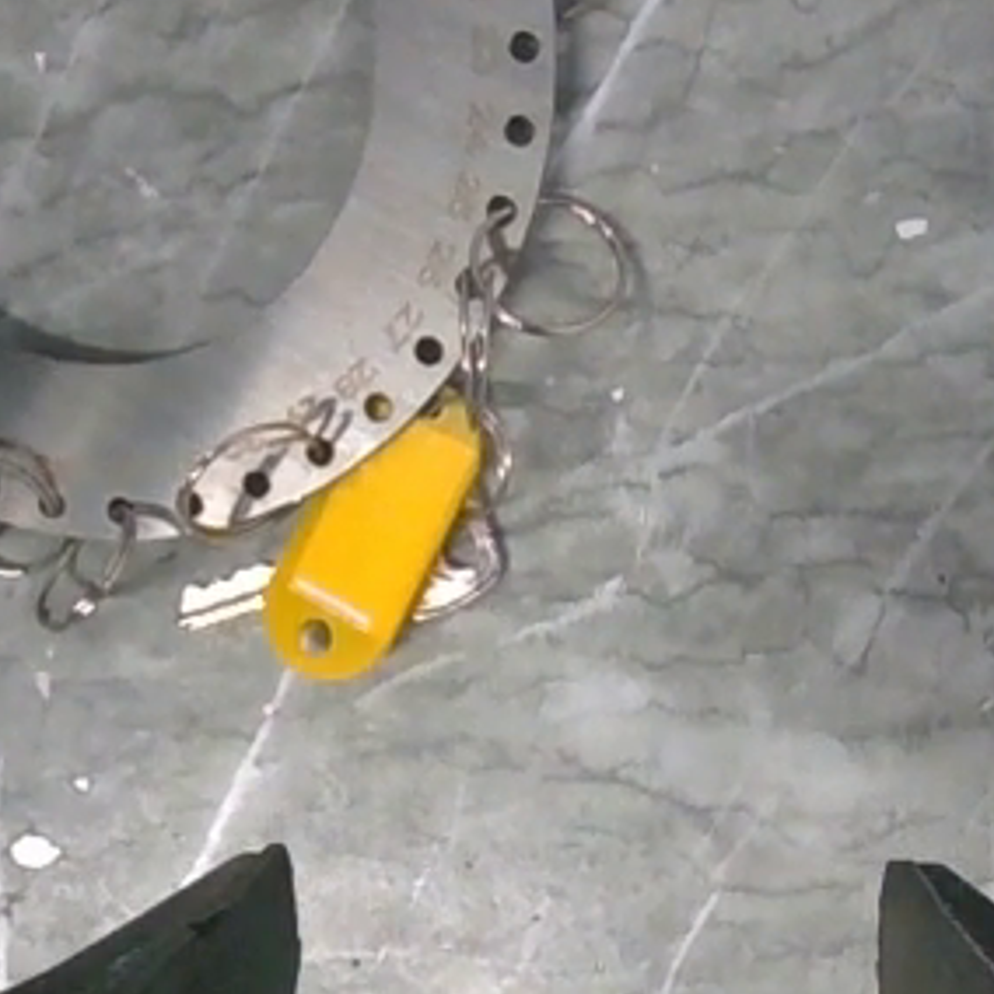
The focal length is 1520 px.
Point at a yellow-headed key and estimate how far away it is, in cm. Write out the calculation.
Pixel: (376, 523)
Edge pixels: (303, 674), (434, 403)
Size in the image = √((434 - 303)² + (674 - 403)²) = 301 px
True size ≈ 4.6 cm
Depth = focal length × true size / size in the image = 1520 × 4.6 / 301 = 23.2 cm
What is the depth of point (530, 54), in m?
0.216
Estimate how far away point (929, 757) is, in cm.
22.8
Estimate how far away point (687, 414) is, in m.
0.225
